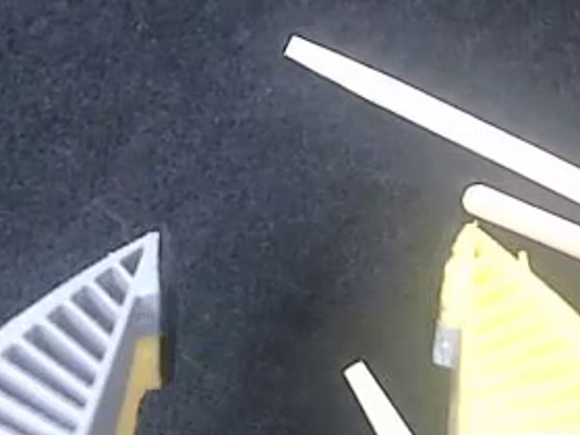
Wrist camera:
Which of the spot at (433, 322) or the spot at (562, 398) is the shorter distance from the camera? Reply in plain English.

The spot at (562, 398), by the look of it.

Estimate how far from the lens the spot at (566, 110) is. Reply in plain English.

Depth: 185 mm.

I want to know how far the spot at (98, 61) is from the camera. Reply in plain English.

Roughly 175 mm from the viewpoint.

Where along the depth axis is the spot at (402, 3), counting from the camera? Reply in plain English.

185 mm, roughly.

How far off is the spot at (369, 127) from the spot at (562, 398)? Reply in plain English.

Somewhere around 87 mm.

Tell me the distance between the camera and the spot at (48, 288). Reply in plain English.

Roughly 165 mm from the viewpoint.

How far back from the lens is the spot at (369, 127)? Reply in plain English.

179 mm or so.

